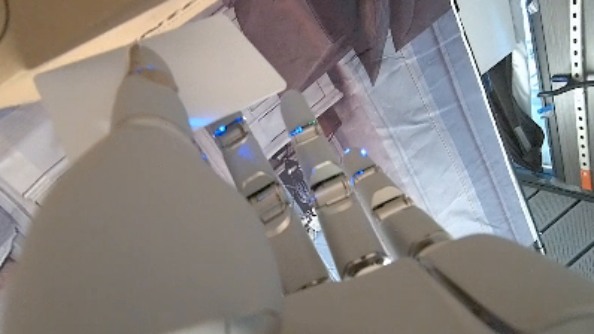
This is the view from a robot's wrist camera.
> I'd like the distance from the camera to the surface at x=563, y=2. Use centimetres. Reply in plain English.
147.1 centimeters.
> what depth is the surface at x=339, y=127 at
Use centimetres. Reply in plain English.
Close to 62.3 centimeters.
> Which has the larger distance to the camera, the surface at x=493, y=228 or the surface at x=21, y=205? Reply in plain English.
It would be the surface at x=493, y=228.
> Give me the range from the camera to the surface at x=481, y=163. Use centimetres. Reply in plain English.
About 75.7 centimeters.
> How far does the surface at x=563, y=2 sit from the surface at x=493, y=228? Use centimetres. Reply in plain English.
Around 115.0 centimeters.
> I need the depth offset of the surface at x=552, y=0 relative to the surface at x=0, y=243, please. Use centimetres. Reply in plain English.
by 104.2 centimeters
